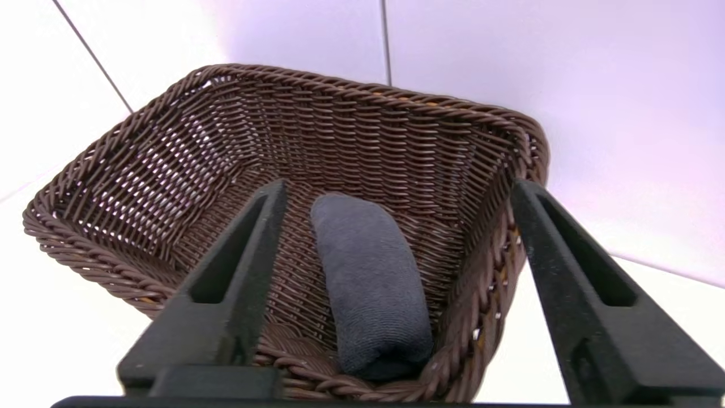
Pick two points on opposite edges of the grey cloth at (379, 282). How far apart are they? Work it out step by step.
Physical size ≈ 5.5 cm
Edges: (328, 293), (419, 275)
Size in pixels = √((419 − 328)² + (293 − 275)²) = 93 px
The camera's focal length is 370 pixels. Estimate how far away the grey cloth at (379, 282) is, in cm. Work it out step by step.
Distance = focal length × physical size / size in pixels = 370 × 5.5 / 93 = 21.9 cm
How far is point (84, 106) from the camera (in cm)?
45.5
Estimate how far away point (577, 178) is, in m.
0.24
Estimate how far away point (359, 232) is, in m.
0.24
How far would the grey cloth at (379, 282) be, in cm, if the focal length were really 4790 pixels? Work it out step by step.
Distance = focal length × physical size / size in pixels = 4790 × 5.5 / 93 = 283.3 cm
